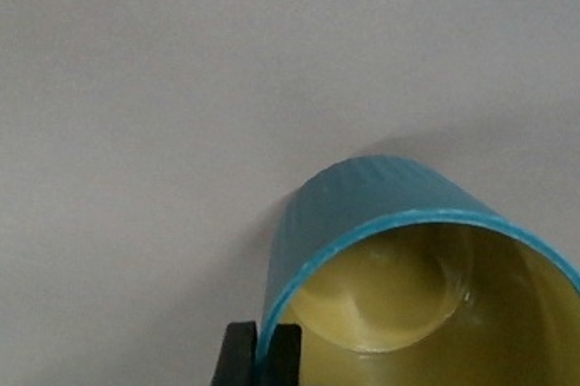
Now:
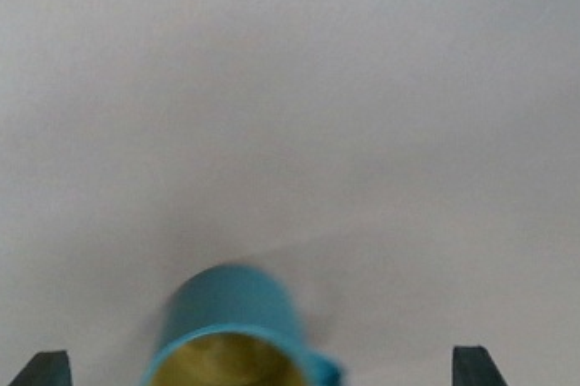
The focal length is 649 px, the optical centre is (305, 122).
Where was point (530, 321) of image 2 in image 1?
out of view
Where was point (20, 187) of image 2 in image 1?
[23, 55]
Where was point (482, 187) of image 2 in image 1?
out of view
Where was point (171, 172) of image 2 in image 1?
[231, 17]
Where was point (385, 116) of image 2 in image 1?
out of view
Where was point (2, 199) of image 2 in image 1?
out of view
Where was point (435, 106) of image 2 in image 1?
out of view
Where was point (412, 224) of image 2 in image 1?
out of view
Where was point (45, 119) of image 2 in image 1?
out of view
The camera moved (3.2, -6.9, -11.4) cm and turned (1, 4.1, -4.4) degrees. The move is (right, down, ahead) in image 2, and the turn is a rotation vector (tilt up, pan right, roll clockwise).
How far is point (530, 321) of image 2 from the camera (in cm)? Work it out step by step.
In image 1: out of view, so can't triangulate
Depth ~ 39.5 cm
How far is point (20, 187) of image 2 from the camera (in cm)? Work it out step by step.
In image 1: (23, 55)
Lens distortion: small
With the camera's turn undone = (23, 55) rotated by (-1, -4.1, 4.4) degrees = (-28, 40)
Parallax in y = 40 - 187 = -147 px
Pixels from centre = 40 - 122 = -82 px
Depth = (focal length * move down - pixels from centre * move ahead) / parallax = (649 * (-6.9) - (-82) * (-11.4)) / (-147) = (-4478.1 - 934.8) / (-147) = -5412.9 / (-147) = 36.8 cm
